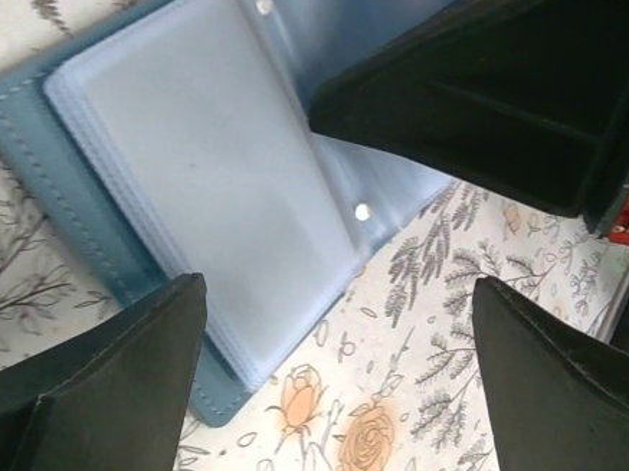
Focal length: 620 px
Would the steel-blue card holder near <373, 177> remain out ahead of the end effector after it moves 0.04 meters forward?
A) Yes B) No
A)

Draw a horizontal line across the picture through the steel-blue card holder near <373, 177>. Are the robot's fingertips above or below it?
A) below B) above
A)

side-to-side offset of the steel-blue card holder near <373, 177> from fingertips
10 millimeters right

